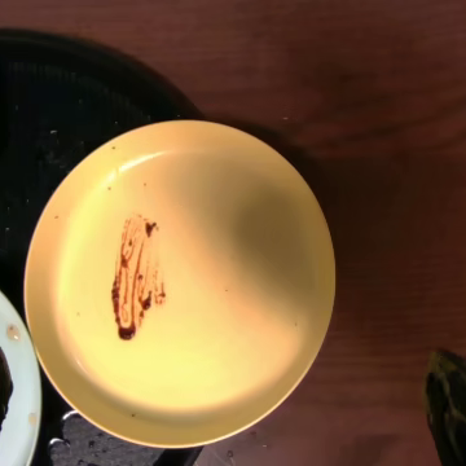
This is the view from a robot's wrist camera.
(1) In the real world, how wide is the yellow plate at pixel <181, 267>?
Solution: Maybe 18.8 cm.
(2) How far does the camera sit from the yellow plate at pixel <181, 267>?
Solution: The depth is 26.0 cm.
